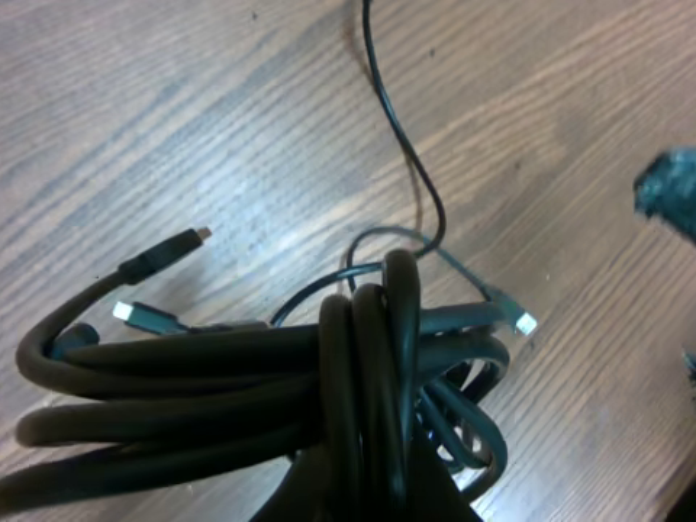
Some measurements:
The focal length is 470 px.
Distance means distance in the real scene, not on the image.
Euclidean distance point (197, 41) to point (280, 251): 14.5 cm
camera-to-point (601, 39) distance: 39.1 cm
point (52, 103) → point (209, 283) length: 13.8 cm
lens-to-point (209, 283) distance: 30.0 cm
